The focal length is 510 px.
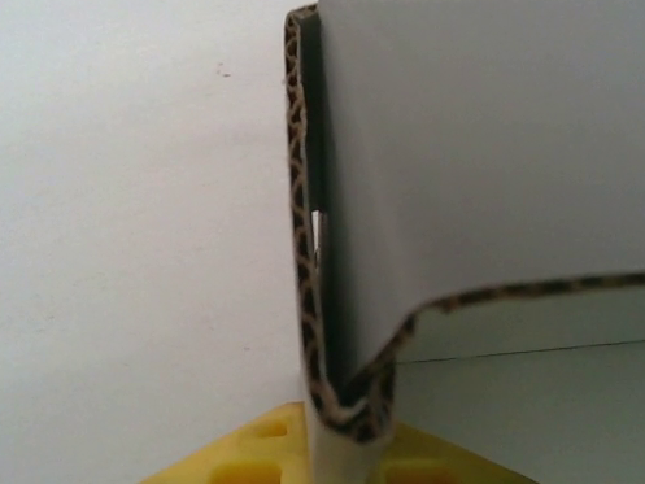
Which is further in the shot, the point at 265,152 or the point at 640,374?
the point at 265,152

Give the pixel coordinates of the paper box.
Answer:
(531, 157)

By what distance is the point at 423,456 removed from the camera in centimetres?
7.2

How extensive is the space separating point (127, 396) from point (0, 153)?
3.60 inches

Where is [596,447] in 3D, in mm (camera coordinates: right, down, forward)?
(69, 52, 126)

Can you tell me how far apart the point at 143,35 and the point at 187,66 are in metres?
0.024

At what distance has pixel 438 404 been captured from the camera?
0.423 ft

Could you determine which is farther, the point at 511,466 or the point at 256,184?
the point at 256,184

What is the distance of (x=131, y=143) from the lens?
167 mm

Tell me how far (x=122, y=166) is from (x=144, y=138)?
0.043 feet

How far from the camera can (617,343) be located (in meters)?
0.138

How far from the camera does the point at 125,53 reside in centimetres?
18.7

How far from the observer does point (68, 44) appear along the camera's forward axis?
187mm

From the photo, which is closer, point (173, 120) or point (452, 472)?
point (452, 472)

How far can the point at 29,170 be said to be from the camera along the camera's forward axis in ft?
0.522

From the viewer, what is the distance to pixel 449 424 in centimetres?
12.7

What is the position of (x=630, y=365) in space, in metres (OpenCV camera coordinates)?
(0.084, 0.034, 0.136)
